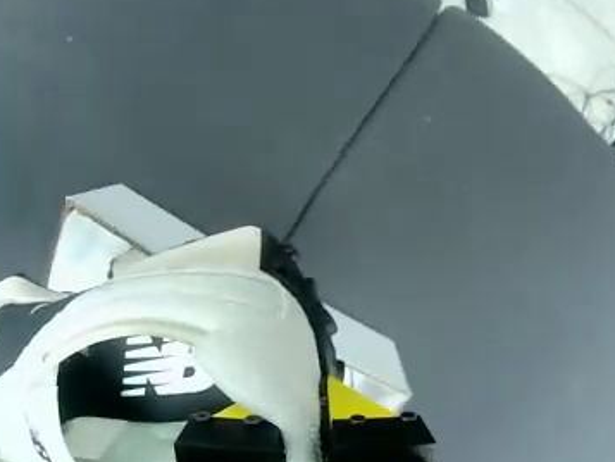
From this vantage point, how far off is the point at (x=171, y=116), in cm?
36.3 cm
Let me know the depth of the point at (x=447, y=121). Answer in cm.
35.1 cm
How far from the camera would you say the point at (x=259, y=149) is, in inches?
14.4 in
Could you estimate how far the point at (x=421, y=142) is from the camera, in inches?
14.1 in
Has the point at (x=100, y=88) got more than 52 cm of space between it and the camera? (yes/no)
no
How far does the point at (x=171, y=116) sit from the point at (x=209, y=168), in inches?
2.9 in
